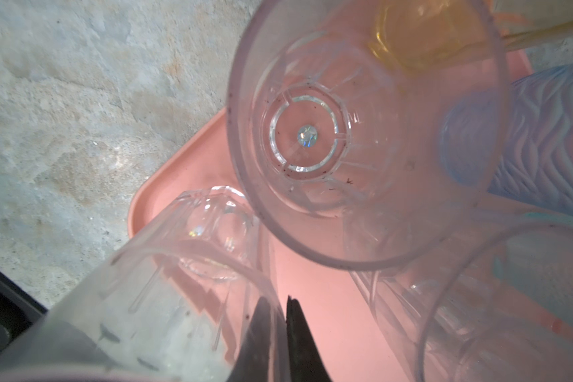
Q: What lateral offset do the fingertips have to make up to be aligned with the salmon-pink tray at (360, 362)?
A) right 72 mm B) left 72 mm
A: A) right 72 mm
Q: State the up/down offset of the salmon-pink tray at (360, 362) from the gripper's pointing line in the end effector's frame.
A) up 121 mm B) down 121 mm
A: B) down 121 mm
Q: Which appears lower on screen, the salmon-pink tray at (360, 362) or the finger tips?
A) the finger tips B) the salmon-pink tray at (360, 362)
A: B) the salmon-pink tray at (360, 362)
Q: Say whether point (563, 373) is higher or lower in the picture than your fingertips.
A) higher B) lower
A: B) lower
